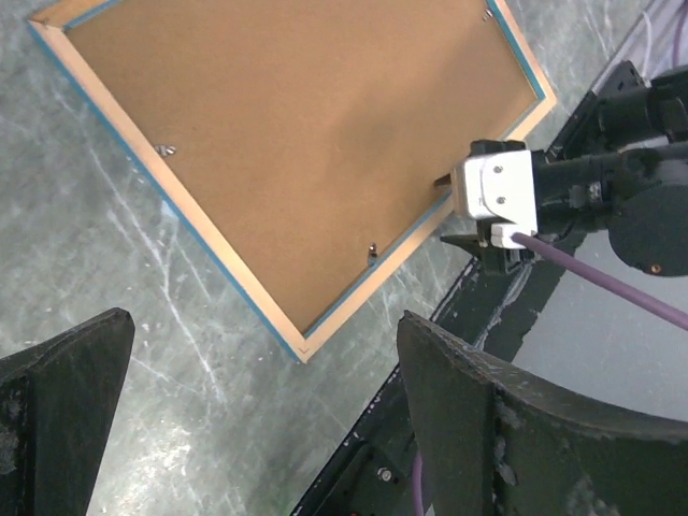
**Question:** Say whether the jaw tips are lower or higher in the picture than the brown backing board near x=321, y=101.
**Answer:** In the picture, the jaw tips appear lower than the brown backing board near x=321, y=101.

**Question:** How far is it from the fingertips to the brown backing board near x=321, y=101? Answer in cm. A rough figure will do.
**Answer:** 33 cm in a straight line.

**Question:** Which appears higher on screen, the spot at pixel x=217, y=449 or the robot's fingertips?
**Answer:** In the shot, the robot's fingertips appear higher than the spot at pixel x=217, y=449.

